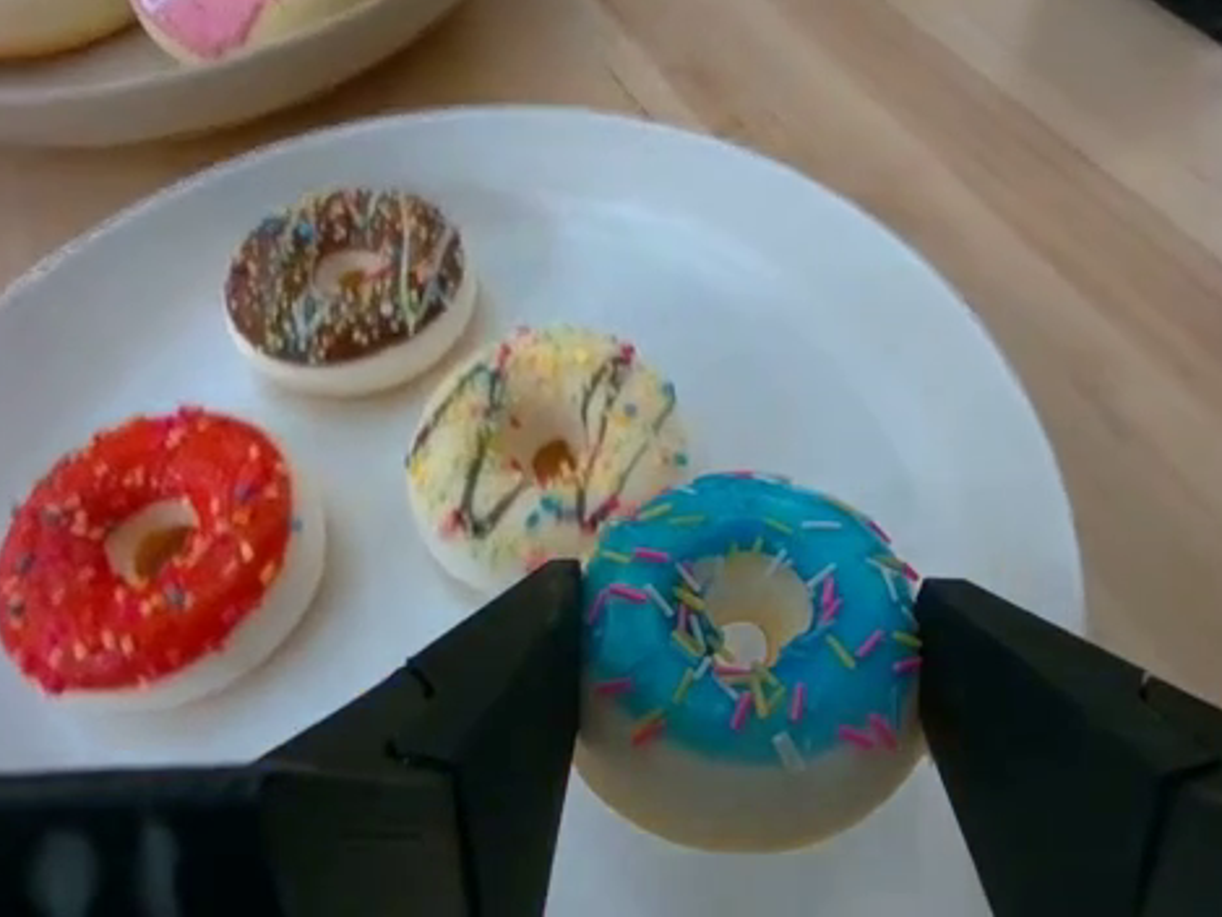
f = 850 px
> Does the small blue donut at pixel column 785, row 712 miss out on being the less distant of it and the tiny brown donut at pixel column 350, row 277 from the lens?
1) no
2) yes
1) no
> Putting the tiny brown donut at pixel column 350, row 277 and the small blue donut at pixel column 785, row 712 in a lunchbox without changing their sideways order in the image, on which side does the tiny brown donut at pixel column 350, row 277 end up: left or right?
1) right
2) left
2) left
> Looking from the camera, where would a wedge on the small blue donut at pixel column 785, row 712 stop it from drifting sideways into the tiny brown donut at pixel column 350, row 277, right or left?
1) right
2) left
2) left
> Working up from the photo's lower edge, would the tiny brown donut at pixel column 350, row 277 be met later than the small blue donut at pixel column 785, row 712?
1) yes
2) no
1) yes
